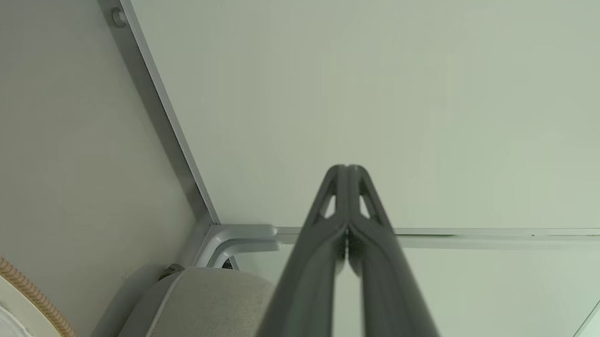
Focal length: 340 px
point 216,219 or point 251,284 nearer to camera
point 251,284
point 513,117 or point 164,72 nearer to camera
point 513,117
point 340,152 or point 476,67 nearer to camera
point 476,67
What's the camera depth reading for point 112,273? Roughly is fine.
676 mm
